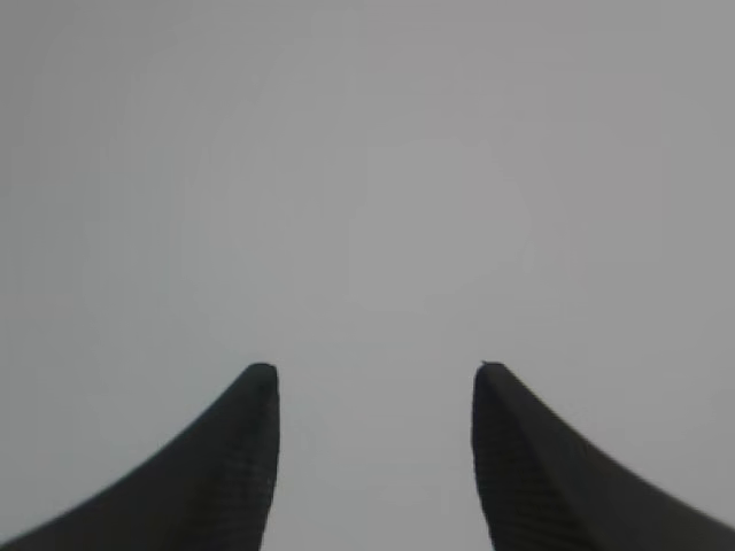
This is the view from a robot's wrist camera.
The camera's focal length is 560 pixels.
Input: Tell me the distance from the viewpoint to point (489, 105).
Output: 345 mm
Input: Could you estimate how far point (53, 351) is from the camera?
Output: 323 mm
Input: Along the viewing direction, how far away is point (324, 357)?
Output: 326 mm
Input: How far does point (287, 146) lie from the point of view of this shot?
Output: 333 mm
